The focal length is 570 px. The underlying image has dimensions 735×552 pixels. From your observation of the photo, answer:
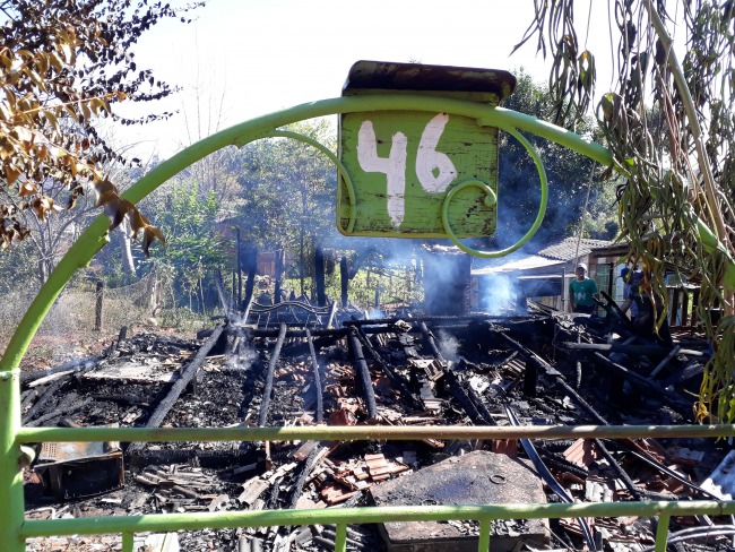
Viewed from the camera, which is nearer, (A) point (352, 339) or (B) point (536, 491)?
(B) point (536, 491)

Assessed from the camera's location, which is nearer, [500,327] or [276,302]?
[500,327]

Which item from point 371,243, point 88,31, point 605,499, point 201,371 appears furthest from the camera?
point 371,243

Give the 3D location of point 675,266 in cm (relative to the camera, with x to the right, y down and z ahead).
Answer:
(125, -4, 230)

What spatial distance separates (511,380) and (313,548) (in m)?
5.90

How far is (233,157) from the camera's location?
130ft

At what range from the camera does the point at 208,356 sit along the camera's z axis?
457 inches

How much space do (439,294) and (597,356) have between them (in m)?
7.62

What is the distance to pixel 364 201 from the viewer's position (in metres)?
2.40

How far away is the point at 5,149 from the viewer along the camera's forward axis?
233 cm

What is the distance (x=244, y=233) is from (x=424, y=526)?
1982 centimetres

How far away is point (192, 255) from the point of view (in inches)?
846

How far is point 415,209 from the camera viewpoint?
2426 millimetres

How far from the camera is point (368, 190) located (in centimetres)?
240

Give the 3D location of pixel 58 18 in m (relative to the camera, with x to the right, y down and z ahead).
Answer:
(-2.99, -2.49, 5.48)

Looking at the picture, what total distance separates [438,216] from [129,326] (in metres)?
16.1

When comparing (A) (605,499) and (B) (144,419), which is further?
(B) (144,419)

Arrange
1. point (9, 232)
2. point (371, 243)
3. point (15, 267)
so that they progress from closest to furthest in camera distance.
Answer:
point (9, 232) → point (15, 267) → point (371, 243)

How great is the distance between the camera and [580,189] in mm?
23875

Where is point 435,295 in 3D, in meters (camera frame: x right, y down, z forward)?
(2.14, 0.62, 17.67)

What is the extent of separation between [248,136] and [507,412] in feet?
22.6

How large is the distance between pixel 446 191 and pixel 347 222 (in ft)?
1.45

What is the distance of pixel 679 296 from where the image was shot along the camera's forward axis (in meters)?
13.4
